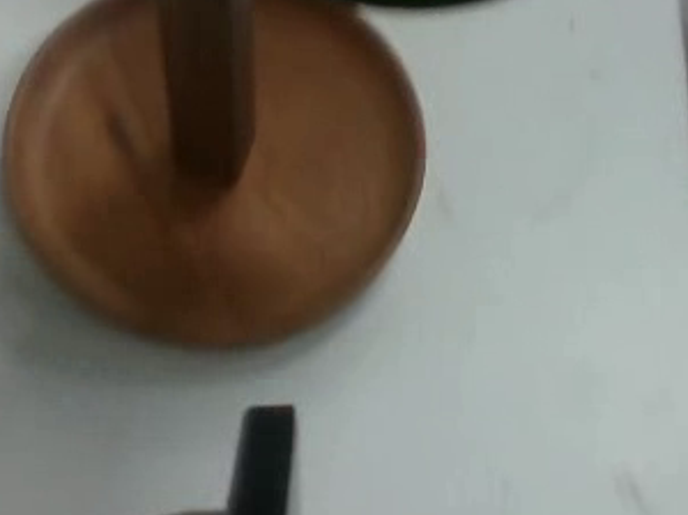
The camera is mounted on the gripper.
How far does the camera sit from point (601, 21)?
570 mm.
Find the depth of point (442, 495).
489 mm.
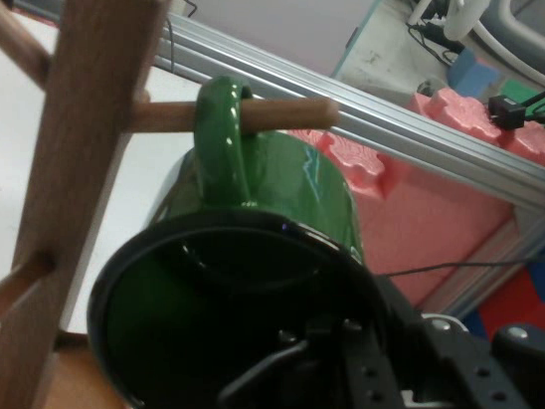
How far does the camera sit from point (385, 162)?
1263 mm.
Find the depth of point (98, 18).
147 mm.
